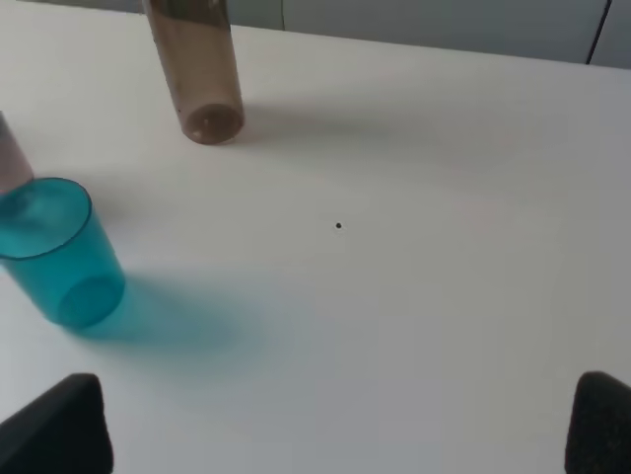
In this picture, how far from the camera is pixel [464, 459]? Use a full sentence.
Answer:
Pixel [464, 459] has a depth from the camera of 369 millimetres.
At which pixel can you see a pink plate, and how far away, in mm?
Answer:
I'd need a view that shows the pink plate, and this one doesn't.
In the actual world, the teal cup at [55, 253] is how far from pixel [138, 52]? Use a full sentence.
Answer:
Between the teal cup at [55, 253] and pixel [138, 52], the distance is 349 millimetres.
